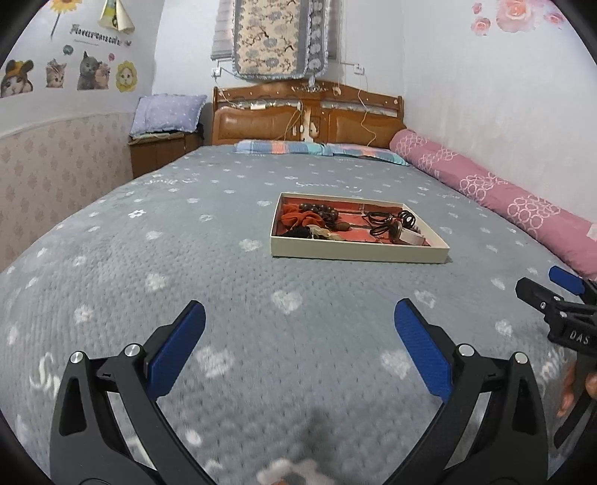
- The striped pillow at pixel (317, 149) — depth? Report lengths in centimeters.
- 154.3 centimetres or so.
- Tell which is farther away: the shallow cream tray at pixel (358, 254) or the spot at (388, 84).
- The farther one is the spot at (388, 84).
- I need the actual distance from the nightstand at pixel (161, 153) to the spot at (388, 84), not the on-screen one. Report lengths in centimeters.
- It comes to 219.8 centimetres.
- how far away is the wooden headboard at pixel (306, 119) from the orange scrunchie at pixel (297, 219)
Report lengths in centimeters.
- It's about 170.1 centimetres.
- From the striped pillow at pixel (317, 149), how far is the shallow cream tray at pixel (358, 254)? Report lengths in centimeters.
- Straight line: 134.1 centimetres.
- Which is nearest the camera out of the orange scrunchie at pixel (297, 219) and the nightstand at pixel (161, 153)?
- The nearer one is the orange scrunchie.
